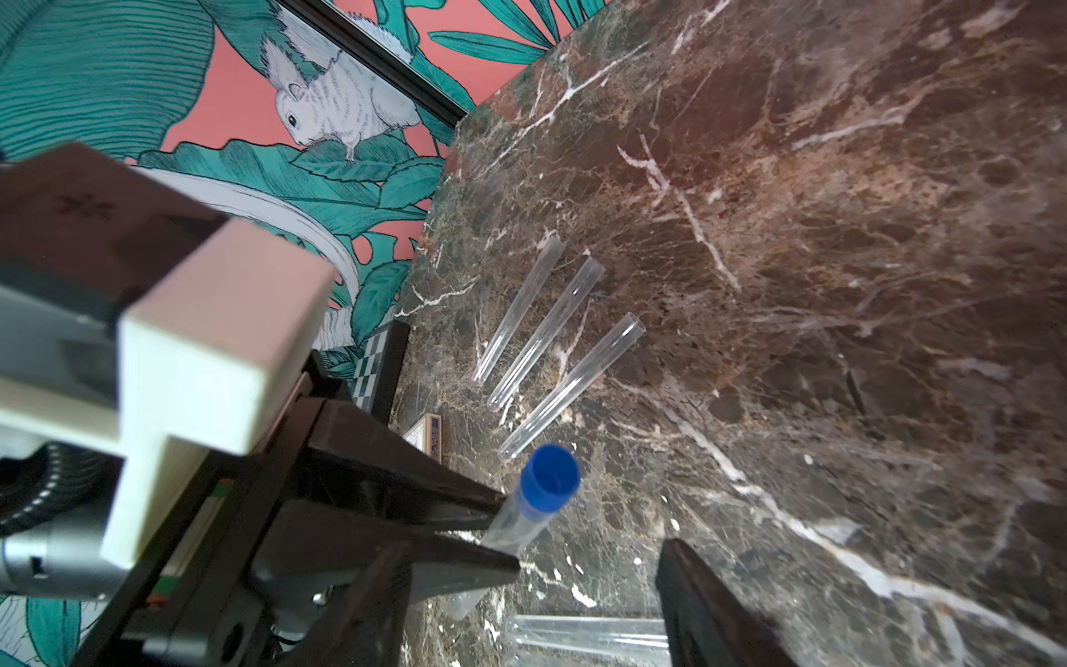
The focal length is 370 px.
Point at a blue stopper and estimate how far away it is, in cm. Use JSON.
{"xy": [550, 480], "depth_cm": 10.4}
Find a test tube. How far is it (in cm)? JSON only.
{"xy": [591, 272], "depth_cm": 27.4}
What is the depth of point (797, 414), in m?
0.16
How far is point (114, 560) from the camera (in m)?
0.09
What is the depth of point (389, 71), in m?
0.62
